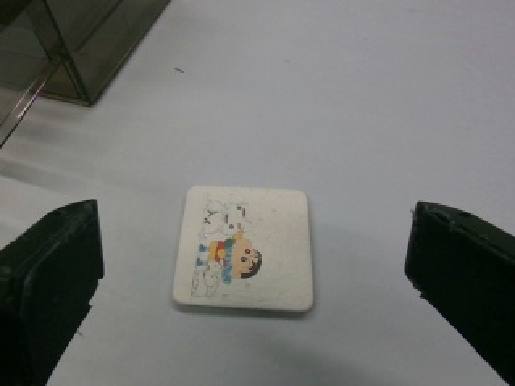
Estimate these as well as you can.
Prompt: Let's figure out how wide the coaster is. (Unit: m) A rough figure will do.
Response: About 0.06 m

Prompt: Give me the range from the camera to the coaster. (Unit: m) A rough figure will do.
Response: About 0.15 m

